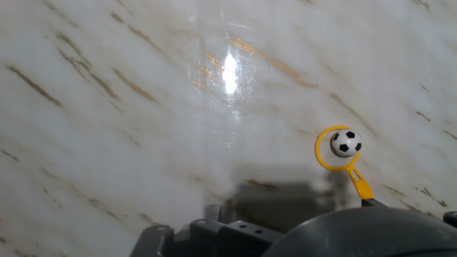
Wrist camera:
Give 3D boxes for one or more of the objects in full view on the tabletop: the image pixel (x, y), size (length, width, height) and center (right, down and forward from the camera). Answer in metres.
small soccer ball: [345, 143]; [0.033, 0.032, 0.034]; [0.147, 0.018, 0.408] m

